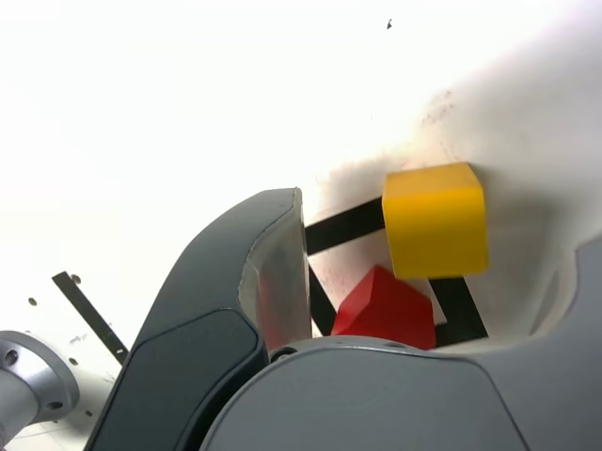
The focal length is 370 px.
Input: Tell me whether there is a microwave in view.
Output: No, there is no microwave in view.
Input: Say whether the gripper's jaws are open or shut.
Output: The gripper's jaws are open.
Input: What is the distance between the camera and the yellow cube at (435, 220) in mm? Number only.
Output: 155
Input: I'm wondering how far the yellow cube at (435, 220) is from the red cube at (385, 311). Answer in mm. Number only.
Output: 55
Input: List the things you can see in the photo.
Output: Yellow block, red block, black tape, grey gripper, white surface, silver cylindrical fixture
